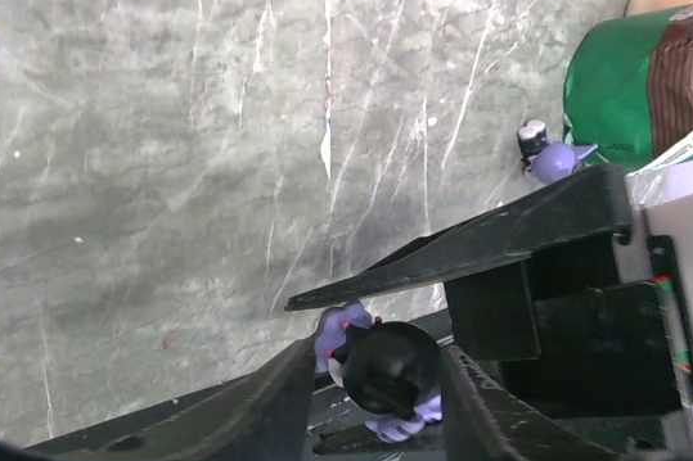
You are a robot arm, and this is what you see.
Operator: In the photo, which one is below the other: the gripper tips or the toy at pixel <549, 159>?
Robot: the gripper tips
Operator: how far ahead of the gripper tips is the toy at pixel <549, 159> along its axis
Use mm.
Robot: around 249 mm
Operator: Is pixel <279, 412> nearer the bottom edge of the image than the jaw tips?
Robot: yes
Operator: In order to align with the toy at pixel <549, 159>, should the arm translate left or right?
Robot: right
